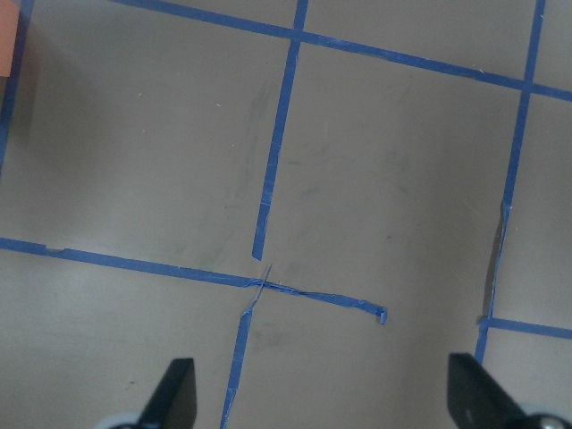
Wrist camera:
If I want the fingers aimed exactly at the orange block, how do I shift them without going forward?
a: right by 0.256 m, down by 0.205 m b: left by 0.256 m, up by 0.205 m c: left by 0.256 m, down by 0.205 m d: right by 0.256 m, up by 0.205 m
b: left by 0.256 m, up by 0.205 m
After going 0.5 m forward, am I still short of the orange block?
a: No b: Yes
a: No
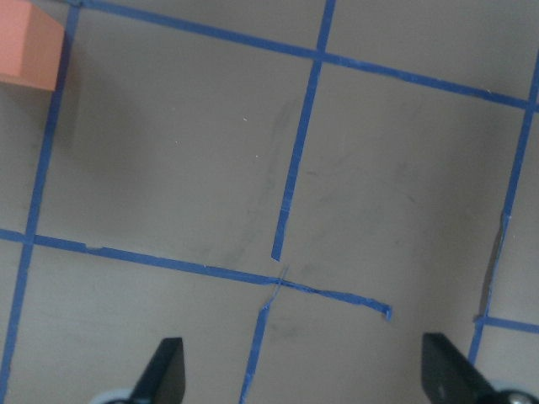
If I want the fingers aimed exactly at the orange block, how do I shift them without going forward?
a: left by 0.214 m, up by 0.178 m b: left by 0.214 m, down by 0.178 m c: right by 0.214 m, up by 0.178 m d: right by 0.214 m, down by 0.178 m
a: left by 0.214 m, up by 0.178 m
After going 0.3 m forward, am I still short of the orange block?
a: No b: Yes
a: No
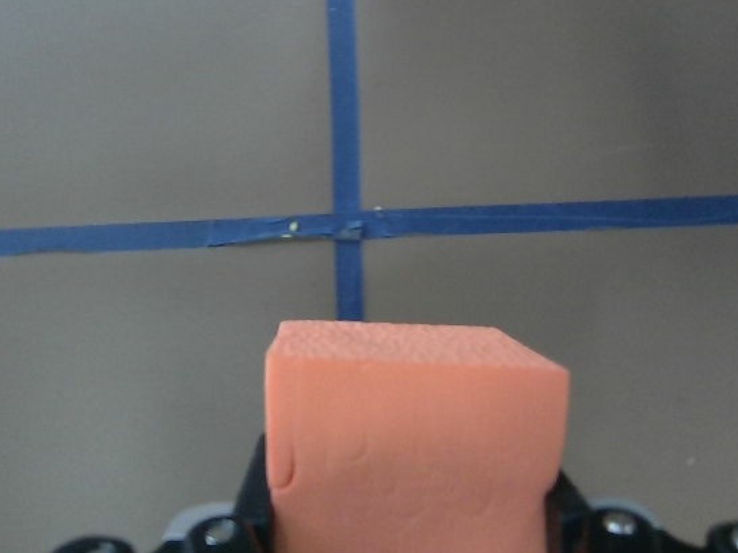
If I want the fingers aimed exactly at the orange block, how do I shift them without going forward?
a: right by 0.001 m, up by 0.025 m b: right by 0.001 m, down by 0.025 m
a: right by 0.001 m, up by 0.025 m
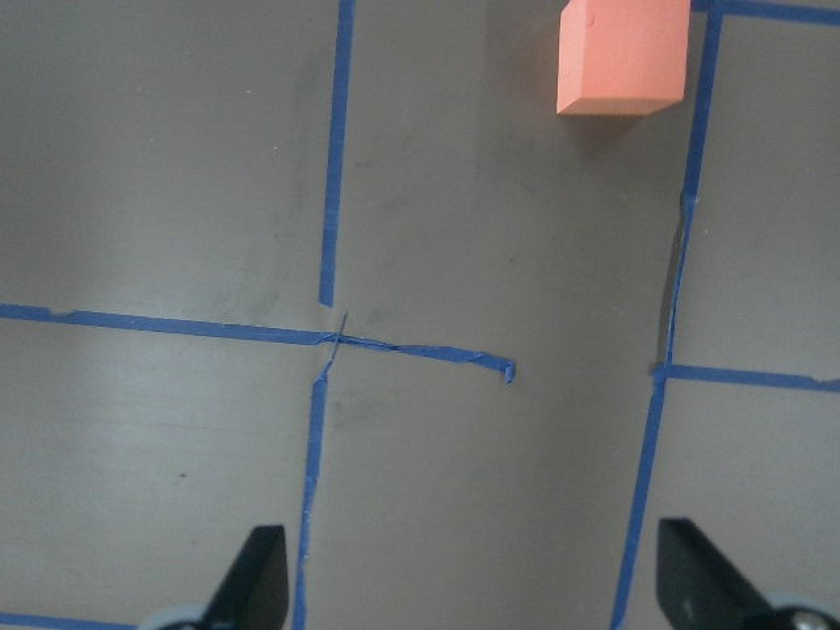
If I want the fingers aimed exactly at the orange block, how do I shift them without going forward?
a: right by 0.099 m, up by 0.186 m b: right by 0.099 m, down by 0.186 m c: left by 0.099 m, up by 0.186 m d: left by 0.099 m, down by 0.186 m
a: right by 0.099 m, up by 0.186 m
